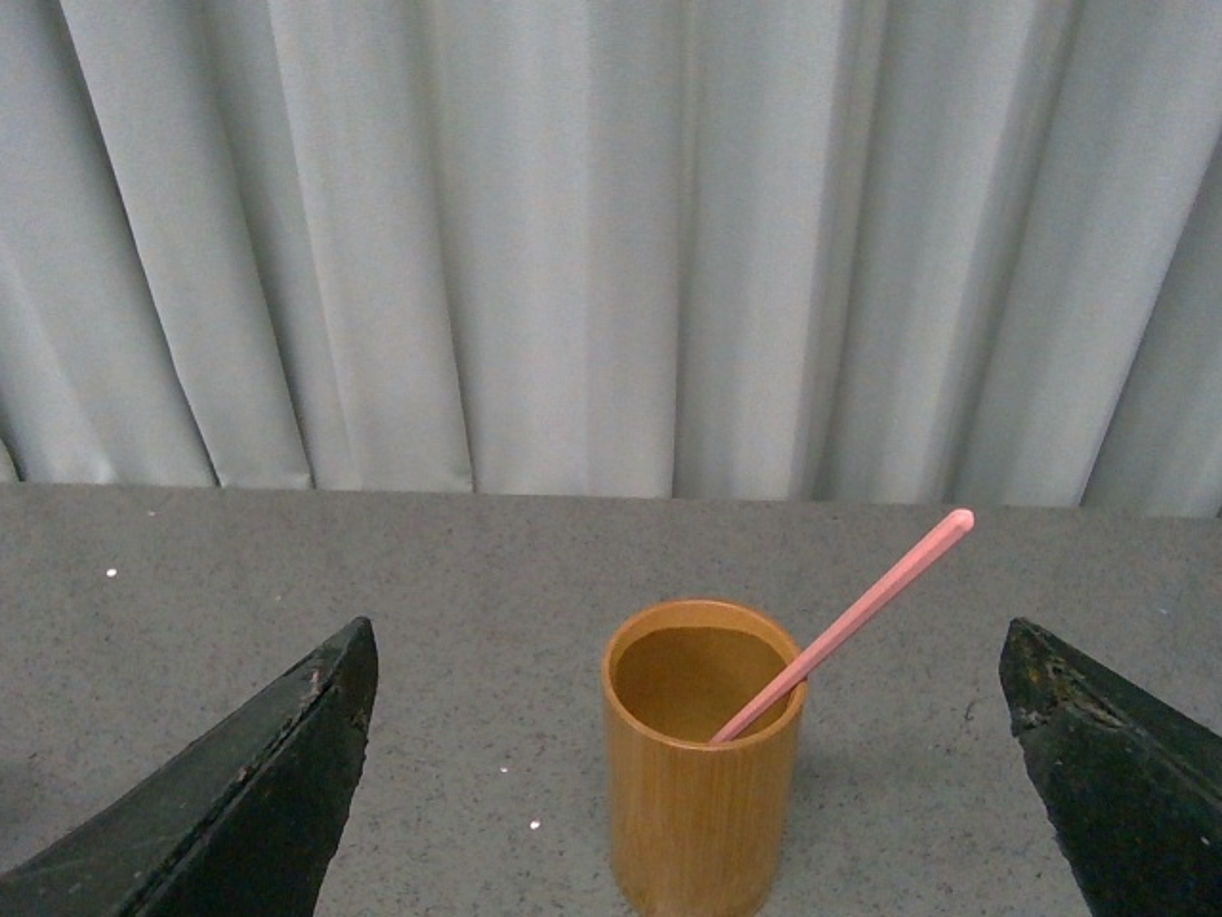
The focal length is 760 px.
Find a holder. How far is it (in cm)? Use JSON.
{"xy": [701, 759], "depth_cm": 27.7}
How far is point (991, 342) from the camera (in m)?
0.614
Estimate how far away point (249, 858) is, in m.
0.070
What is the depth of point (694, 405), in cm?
63.4
